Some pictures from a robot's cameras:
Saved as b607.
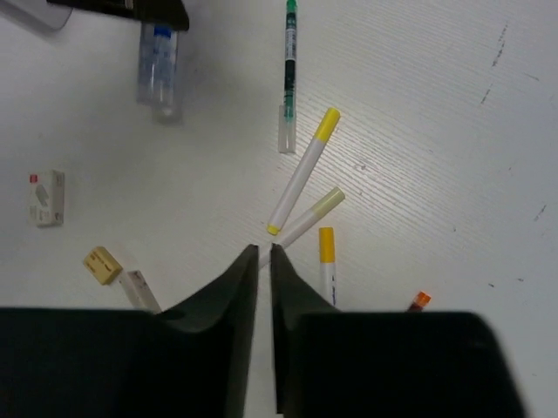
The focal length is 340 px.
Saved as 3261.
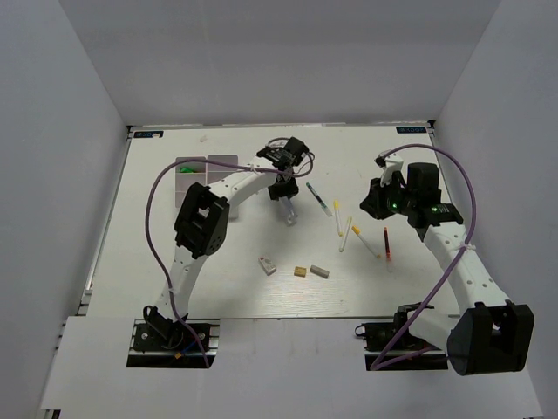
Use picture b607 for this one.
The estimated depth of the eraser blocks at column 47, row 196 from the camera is thirty-four centimetres.
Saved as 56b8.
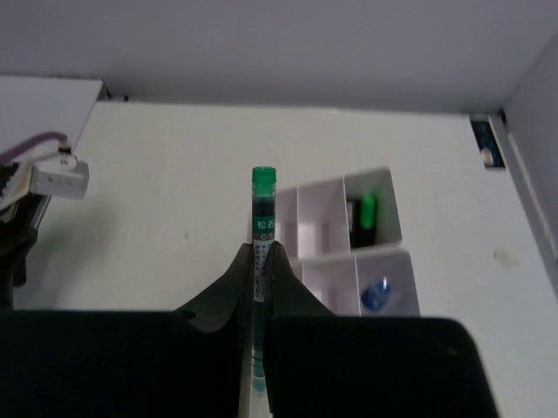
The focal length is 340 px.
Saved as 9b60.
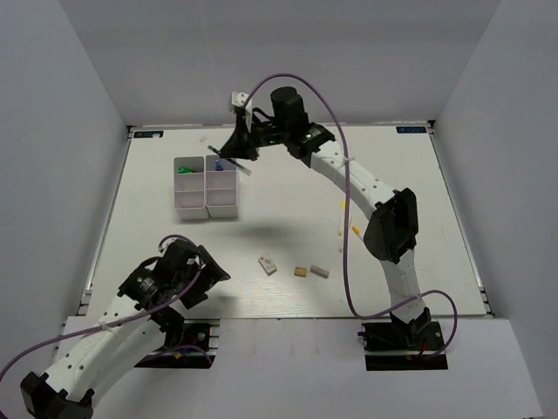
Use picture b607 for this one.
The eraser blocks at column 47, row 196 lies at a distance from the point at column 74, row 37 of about eighteen centimetres.
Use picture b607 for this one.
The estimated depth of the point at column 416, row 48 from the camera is twenty-nine centimetres.
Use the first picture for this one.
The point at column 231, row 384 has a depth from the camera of seven centimetres.
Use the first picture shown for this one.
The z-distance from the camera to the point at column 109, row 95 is thirty-five centimetres.
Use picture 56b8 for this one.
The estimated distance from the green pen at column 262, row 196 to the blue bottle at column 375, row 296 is twenty-three centimetres.
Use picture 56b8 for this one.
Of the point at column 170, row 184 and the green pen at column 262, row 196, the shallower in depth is the green pen at column 262, row 196.
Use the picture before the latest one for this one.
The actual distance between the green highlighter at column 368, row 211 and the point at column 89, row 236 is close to thirty-seven centimetres.
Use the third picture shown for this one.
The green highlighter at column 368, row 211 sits forty centimetres from the camera.
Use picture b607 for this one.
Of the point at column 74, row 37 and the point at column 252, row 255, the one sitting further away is the point at column 74, row 37.
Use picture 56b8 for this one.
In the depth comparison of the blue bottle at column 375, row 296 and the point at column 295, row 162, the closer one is the blue bottle at column 375, row 296.
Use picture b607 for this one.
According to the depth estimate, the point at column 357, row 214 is thirty centimetres from the camera.
